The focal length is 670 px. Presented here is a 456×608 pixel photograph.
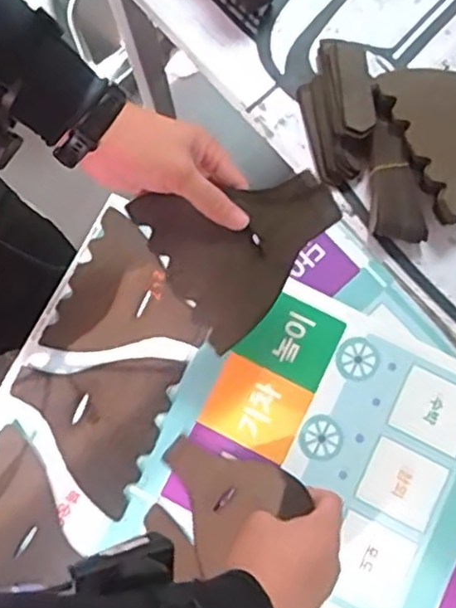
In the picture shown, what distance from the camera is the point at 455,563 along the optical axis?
612 millimetres

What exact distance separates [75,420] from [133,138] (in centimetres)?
29.1

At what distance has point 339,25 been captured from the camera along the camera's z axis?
0.680 metres

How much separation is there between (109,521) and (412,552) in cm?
27.4

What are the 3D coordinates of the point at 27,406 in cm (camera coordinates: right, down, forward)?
(-18.9, 9.6, 64.0)

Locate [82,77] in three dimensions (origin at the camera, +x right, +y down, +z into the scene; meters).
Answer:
(-0.104, -0.161, 0.463)

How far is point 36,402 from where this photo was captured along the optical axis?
0.640 metres

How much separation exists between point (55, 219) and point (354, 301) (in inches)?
16.34

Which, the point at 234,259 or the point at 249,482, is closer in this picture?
the point at 234,259

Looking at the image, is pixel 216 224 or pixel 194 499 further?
pixel 194 499

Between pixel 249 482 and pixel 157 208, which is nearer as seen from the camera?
pixel 157 208

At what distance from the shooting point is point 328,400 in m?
0.631

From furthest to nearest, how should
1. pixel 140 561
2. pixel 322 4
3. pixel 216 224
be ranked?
pixel 322 4
pixel 216 224
pixel 140 561

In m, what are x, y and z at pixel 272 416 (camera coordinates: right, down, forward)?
(0.041, 0.103, 0.628)

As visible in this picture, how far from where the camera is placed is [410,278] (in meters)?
0.640

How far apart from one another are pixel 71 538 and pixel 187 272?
27.2cm

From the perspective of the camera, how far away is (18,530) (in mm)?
626

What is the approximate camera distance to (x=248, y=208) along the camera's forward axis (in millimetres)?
517

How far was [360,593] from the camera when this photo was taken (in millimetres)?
611

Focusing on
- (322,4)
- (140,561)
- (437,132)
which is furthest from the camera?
(322,4)

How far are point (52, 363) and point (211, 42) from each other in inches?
14.42

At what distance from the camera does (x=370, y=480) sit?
622 millimetres

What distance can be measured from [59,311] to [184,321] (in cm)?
12.3
